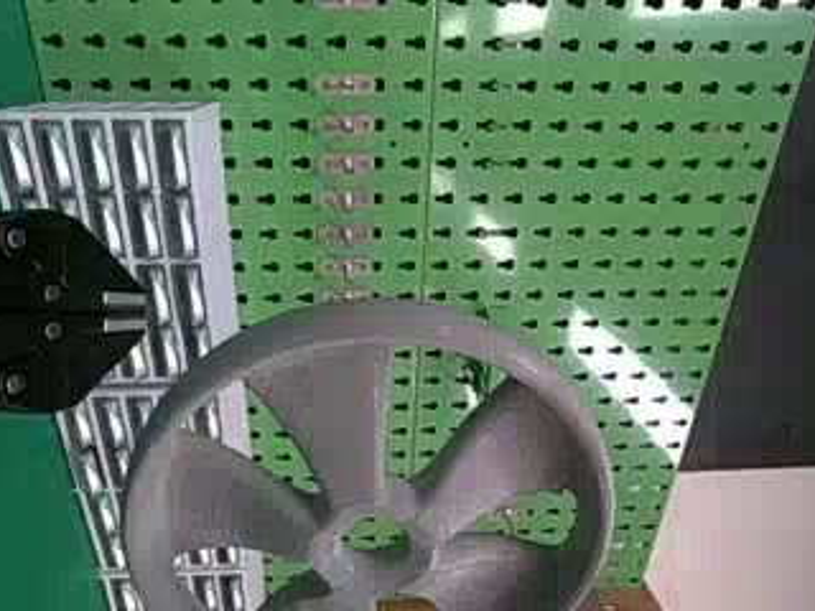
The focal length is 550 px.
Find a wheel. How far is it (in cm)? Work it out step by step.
Location: (309, 360)
Edges: (136, 455), (607, 455)
Size in pixels = 607 - 136 = 471 px
Actual size ~ 25.8 cm
Distance from the camera = focal length * actual size / size in pixels = 550 * 25.8 / 471 = 30.1 cm
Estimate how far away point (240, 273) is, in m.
0.805
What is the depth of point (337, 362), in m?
0.292
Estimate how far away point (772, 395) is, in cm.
103.4
